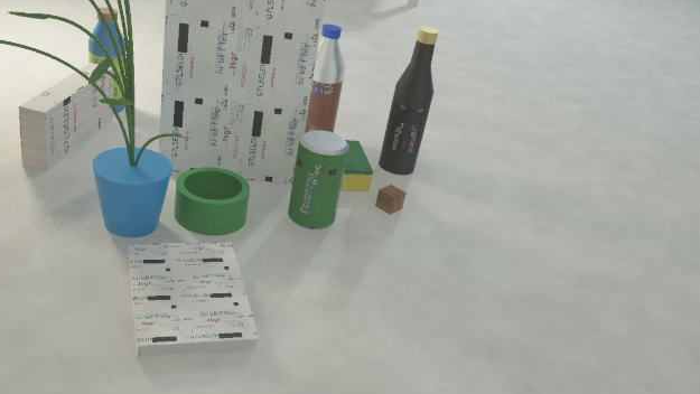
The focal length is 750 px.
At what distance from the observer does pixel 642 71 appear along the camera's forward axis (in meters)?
1.968

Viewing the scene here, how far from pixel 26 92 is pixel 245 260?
1.816 feet

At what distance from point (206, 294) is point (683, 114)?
51.81 inches

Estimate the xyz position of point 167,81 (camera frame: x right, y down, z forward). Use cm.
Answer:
(-24.8, -15.7, 102.2)

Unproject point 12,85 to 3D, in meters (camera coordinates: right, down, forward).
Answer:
(-0.555, -0.183, 1.241)

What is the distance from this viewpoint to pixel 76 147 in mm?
1099

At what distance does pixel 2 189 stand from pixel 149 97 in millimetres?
373

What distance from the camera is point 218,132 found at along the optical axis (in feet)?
3.500

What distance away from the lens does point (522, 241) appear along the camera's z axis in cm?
109.7

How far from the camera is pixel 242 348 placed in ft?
2.596

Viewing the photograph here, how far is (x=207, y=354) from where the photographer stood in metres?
0.778

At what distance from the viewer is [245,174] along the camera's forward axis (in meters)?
1.104

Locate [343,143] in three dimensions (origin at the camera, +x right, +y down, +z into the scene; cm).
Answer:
(-0.9, -7.0, 98.9)

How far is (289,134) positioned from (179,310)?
0.359 m

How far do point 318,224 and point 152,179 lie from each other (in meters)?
0.234

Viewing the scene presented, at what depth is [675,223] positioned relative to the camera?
1.237m

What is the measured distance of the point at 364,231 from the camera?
41.08 inches
